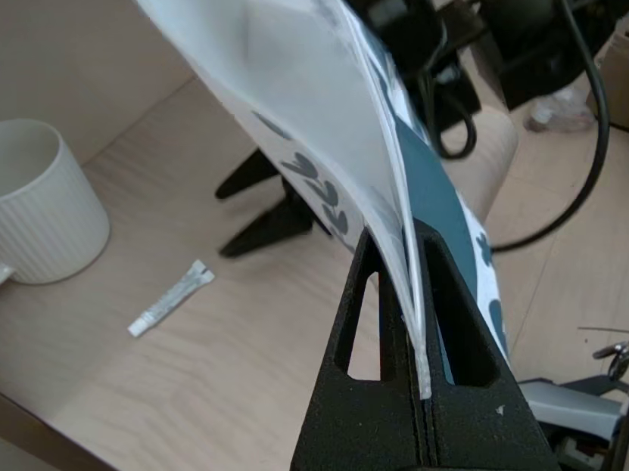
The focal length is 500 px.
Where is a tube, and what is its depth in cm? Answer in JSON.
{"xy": [170, 298], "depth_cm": 38.1}
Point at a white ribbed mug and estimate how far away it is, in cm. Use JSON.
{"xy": [16, 203], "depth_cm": 33.6}
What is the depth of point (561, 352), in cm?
113.4
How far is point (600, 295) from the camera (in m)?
1.228
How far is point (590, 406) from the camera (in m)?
0.832
